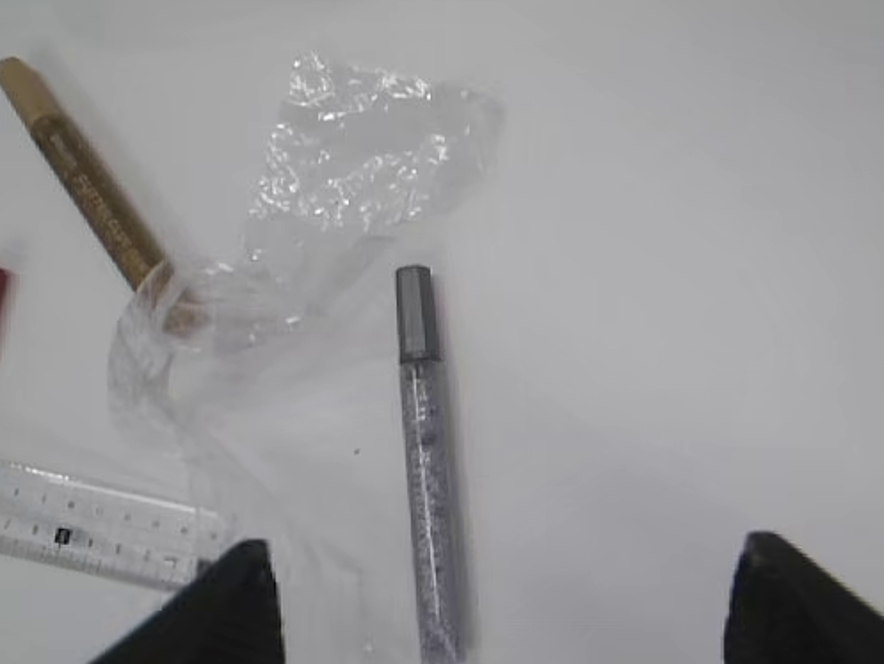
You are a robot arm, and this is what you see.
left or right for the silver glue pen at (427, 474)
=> left
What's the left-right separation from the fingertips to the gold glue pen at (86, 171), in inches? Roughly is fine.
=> left: 6
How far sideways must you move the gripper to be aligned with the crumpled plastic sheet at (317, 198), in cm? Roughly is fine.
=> left: 6
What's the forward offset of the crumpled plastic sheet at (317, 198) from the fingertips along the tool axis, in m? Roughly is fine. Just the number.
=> 0.21
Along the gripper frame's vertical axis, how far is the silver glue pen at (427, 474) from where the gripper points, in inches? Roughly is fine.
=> down: 3
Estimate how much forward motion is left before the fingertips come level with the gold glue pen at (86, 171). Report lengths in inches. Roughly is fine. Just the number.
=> 9
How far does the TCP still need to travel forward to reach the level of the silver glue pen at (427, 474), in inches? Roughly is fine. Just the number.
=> 5
